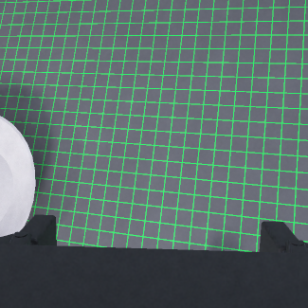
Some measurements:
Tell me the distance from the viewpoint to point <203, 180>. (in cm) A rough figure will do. 38 centimeters
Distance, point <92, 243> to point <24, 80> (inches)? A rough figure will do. 8 inches
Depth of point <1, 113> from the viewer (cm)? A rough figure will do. 45 centimeters
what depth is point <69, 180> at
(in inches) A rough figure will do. 16 inches
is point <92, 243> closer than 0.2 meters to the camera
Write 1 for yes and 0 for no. 0
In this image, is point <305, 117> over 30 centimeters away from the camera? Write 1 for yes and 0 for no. 1
